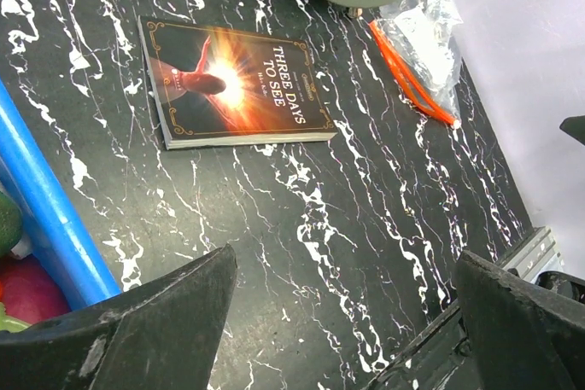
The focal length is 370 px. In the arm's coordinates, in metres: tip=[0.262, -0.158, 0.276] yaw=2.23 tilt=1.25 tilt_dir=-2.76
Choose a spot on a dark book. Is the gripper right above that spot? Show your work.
Dark book: at (232, 76)
Where the gripper would land: (172, 288)
Error right in the picture ≈ 0.032 m
Error up in the picture ≈ 0.241 m
Picture right, in the arm's axes = (cos(yaw), sin(yaw)) = (cos(2.23), sin(2.23)) = (-0.612, 0.790)
Picture up, in the arm's axes = (-sin(yaw), cos(yaw)) = (-0.790, -0.612)
Move = error right × picture right + error up × picture up = 0.032 × (-0.612, 0.790) + 0.241 × (-0.790, -0.612) = (-0.210, -0.122) m
Target = tip + move = (0.262, -0.158) + (-0.210, -0.122) = (0.052, -0.280) m
Length of the move = √((-0.210)² + (-0.122)²) = 0.243 m
Lined up (within 0.02 m)? 0.243 ≥ 0.02, so no
